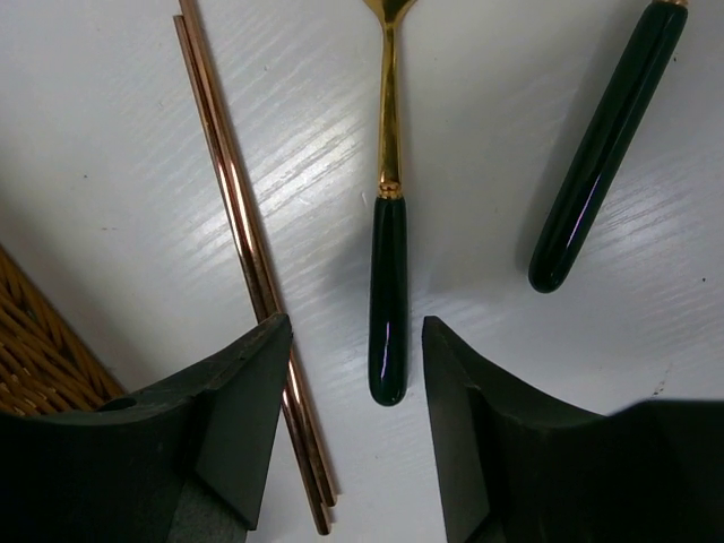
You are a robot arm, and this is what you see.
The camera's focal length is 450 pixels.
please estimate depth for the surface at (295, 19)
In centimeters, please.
Approx. 13.4 cm
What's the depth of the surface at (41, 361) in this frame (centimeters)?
Approx. 18.2 cm
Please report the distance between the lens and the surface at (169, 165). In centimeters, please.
Approx. 16.0 cm
